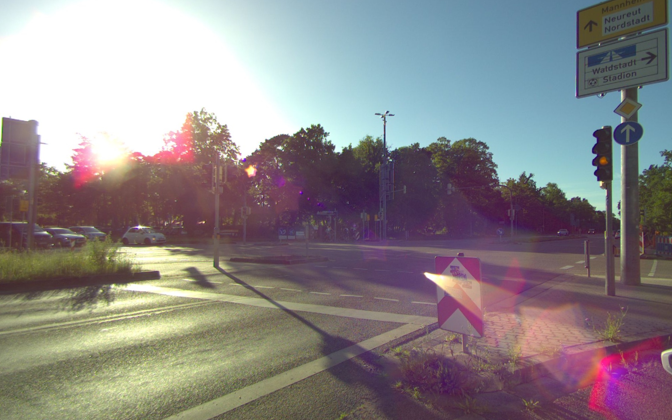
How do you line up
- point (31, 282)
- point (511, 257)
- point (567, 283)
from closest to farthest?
point (31, 282)
point (567, 283)
point (511, 257)

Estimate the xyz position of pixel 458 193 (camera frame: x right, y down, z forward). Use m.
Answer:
(24.37, -3.14, 69.39)

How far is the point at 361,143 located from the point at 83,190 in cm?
5428

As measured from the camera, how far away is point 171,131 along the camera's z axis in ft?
156

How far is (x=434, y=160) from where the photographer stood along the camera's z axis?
6867 cm

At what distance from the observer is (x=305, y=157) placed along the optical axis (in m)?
64.9

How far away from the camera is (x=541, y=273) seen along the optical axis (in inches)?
403

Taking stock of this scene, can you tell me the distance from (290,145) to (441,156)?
98.6ft

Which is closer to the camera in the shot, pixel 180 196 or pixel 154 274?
pixel 154 274

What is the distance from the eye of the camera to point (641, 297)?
22.3ft

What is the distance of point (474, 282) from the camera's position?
8.57 m

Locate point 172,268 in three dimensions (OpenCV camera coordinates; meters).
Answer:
(-4.69, 1.61, 10.10)

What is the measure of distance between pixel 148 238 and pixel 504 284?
92.3 feet

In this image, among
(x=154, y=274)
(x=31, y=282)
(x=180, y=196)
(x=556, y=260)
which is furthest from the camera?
(x=180, y=196)

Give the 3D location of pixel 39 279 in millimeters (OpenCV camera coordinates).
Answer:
(-6233, 1409, 7414)

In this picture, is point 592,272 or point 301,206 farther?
point 301,206

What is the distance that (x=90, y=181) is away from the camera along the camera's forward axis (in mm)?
68065

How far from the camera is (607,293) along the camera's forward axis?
23.4 feet

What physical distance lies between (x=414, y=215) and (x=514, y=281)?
2197 inches

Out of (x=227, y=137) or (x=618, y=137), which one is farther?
(x=227, y=137)

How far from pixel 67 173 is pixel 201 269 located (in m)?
82.1

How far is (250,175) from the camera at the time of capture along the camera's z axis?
7336cm

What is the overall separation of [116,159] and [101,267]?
7266 cm
